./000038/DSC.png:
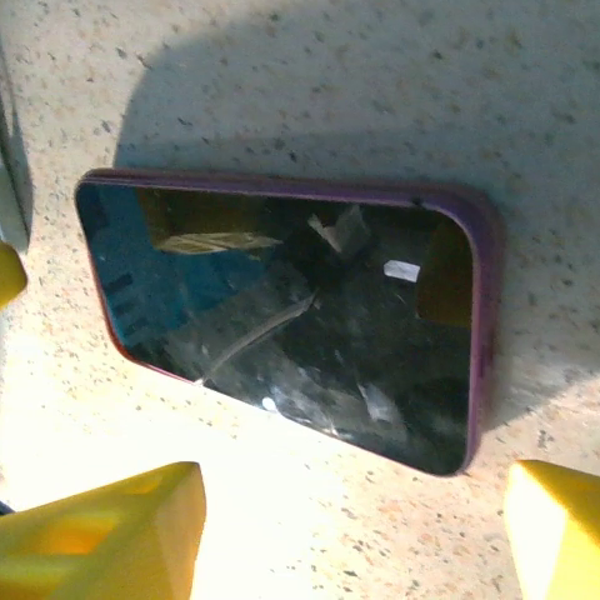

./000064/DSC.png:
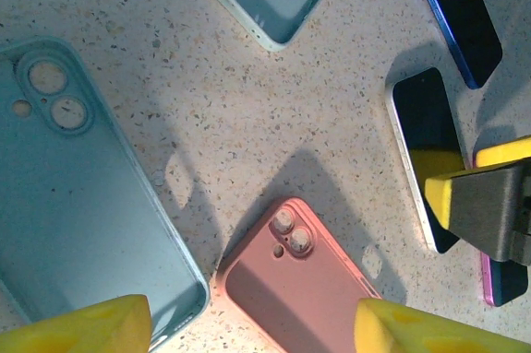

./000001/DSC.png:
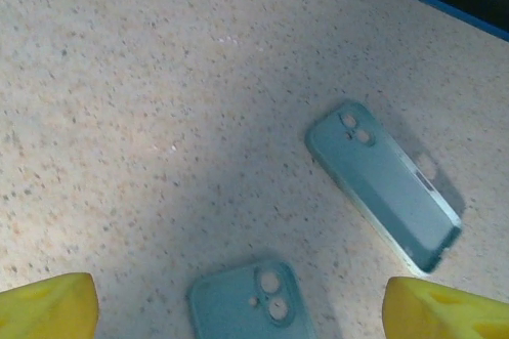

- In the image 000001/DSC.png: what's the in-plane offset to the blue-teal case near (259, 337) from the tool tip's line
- 1.3 centimeters to the right; 14.8 centimeters down
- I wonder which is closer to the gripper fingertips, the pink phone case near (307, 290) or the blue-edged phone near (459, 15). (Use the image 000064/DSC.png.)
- The pink phone case
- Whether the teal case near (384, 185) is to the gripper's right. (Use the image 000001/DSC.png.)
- Yes
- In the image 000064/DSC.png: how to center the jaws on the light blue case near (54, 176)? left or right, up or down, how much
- 8.8 centimeters to the left; 0.4 centimeters up
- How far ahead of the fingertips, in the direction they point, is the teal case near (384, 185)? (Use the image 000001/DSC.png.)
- 22.8 centimeters
